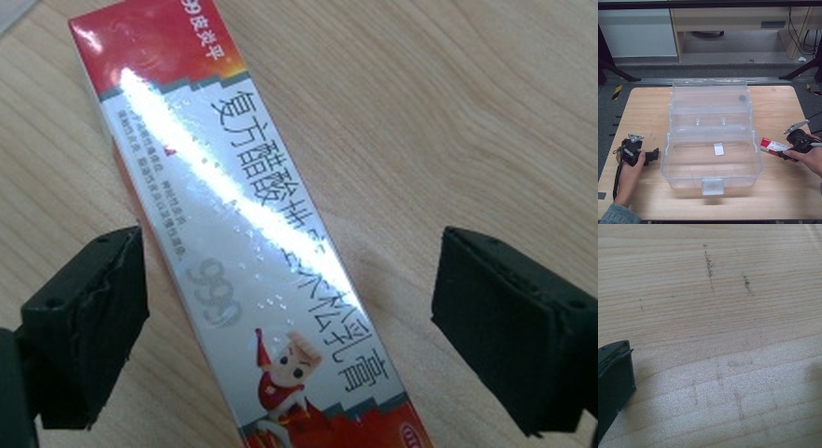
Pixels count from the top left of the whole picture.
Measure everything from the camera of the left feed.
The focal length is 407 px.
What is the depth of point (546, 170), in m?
0.137
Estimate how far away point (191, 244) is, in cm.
9.9
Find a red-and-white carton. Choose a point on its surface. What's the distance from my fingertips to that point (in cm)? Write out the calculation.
Where the fingertips would meet: at (287, 255), depth ~ 11.2 cm
Red-and-white carton: at (253, 243), depth ~ 10.0 cm
Ahead = object depth - fingertip depth = 10.0 - 11.2 = -1.2 cm
Right of the fingertips ~ -0.9 cm
Down from the fingertips ~ -0.4 cm
Total distance = sqrt(ahead**2 + right**2 + down**2) = sqrt((-1.2)**2 + (-0.9)**2 + (-0.4)**2) = 1.6 cm
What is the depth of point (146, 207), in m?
0.101
